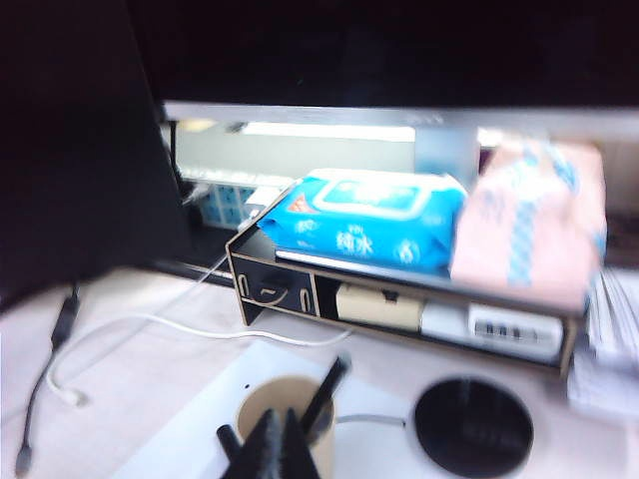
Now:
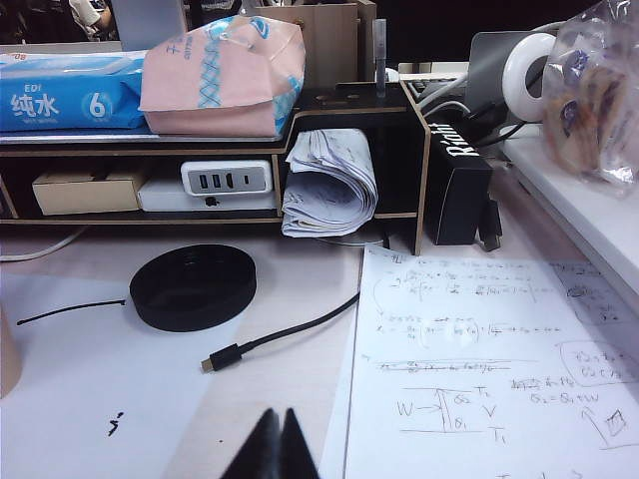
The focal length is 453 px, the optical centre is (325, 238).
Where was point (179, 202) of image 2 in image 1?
[457, 333]
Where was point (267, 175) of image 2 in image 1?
[558, 337]
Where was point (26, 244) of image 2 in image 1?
[315, 328]
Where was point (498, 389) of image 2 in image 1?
out of view
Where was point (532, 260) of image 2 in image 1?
out of view
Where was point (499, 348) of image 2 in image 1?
out of view
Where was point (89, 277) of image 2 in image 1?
[371, 384]
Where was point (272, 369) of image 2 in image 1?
out of view
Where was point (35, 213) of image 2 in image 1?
[333, 315]
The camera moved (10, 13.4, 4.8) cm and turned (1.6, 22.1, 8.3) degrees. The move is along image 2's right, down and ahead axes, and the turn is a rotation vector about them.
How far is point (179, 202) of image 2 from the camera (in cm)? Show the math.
Same point in image 1: (457, 333)
Lens distortion: small
Corrected for the turn = (457, 333) rotated by (-1.6, -22.1, -8.3) degrees = (292, 335)
Shift in y = 335 - 202 = 133 px
Pixels from centre = 335 - 238 = 97 px
Depth = (focal length × move down - pixels from centre × move ahead) / shift = (453 × 13.4 - 97 × 4.8) / 133 = (6070.2 - 465.6) / 133 = 5604.6 / 133 = 42.1 cm
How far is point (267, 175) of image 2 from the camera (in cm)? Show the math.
Same point in image 1: (558, 337)
Lens distortion: small
Corrected for the turn = (558, 337) rotated by (-1.6, -22.1, -8.3) degrees = (378, 319)
Shift in y = 319 - 175 = 144 px
Pixels from centre = 319 - 238 = 81 px
Depth = (focal length × move down - pixels from centre × move ahead) / shift = (453 × 13.4 - 81 × 4.8) / 144 = (6070.2 - 388.8) / 144 = 5681.4 / 144 = 39.5 cm
